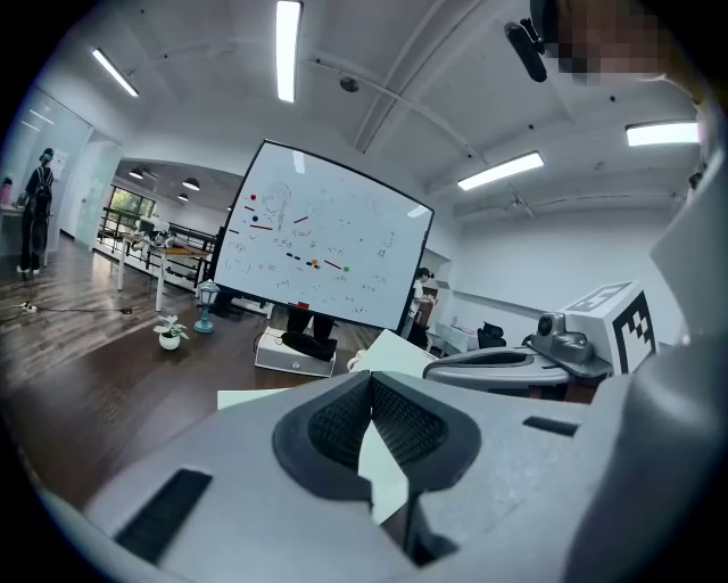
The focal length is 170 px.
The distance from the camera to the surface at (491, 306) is 276 cm.
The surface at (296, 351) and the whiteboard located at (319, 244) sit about 62 cm from each other.
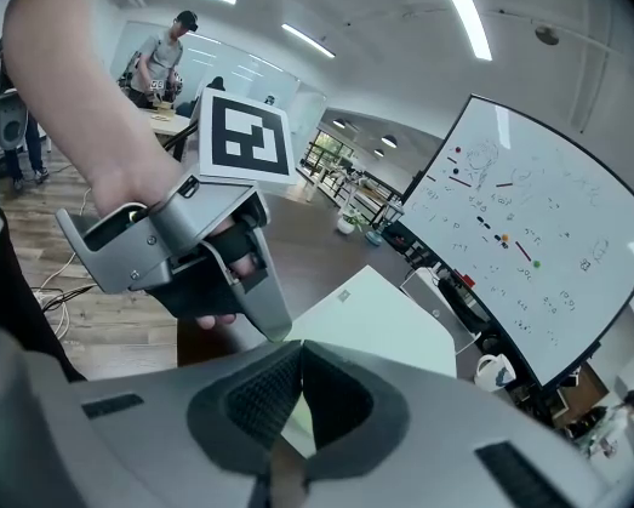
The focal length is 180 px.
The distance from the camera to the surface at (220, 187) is 9 cm.
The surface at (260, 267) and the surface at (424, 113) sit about 409 cm from each other.
